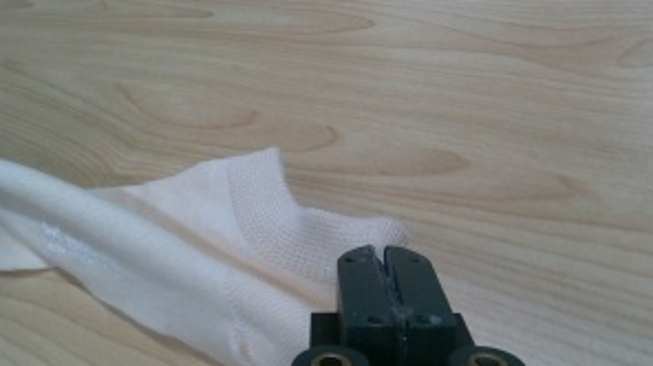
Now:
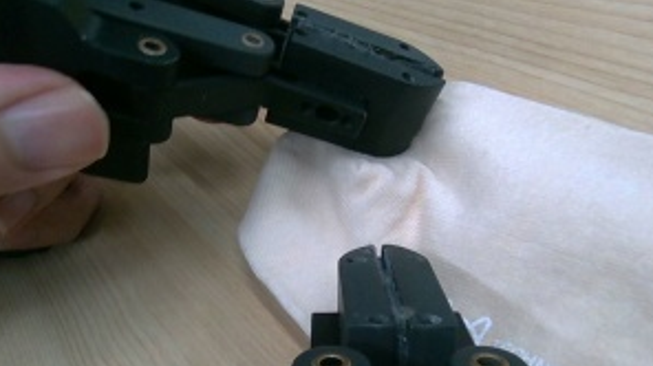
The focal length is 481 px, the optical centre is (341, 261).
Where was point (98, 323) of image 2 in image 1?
out of view
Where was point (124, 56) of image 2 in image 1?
moved
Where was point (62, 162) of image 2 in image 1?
out of view
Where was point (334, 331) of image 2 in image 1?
on the gripper
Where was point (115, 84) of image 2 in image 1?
out of view
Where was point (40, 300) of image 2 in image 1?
out of view
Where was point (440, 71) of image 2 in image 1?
moved
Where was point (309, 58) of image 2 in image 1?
out of view
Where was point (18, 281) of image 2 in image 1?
out of view
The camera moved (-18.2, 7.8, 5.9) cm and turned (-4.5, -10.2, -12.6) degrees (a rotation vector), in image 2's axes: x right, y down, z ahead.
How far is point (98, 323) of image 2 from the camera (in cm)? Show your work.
Same point in image 1: out of view, so can't triangulate
Depth by eye ≈ 14.6 cm
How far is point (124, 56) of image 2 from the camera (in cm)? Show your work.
Same point in image 1: it moved, so can't triangulate
Depth by eye ≈ 8.9 cm
